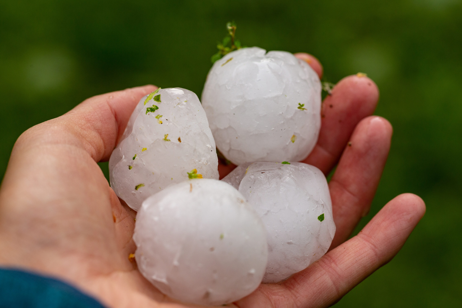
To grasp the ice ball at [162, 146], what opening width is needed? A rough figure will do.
4 cm
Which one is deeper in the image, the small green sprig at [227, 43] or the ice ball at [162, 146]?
the small green sprig
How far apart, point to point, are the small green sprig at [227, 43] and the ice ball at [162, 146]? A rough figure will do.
6 cm
